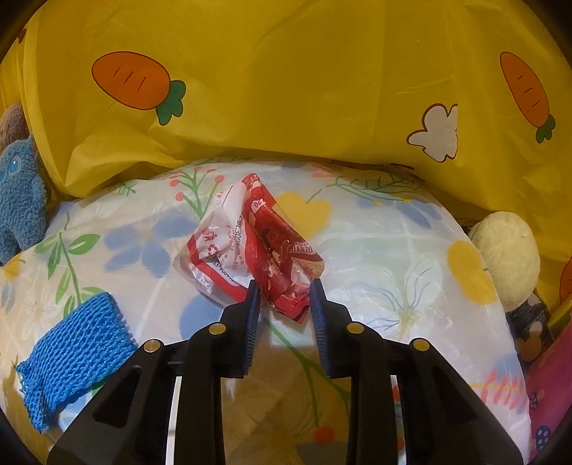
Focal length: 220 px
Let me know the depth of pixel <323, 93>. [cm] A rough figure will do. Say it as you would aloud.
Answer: Fifteen centimetres.
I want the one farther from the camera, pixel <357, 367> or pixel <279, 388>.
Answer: Pixel <279, 388>.
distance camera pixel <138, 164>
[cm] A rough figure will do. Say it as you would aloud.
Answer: Twenty-five centimetres.
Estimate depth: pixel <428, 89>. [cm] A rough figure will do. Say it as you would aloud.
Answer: Twelve centimetres.
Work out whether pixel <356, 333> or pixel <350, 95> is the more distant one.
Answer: Pixel <350, 95>.
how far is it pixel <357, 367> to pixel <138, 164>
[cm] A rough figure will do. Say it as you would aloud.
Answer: Thirty-three centimetres.
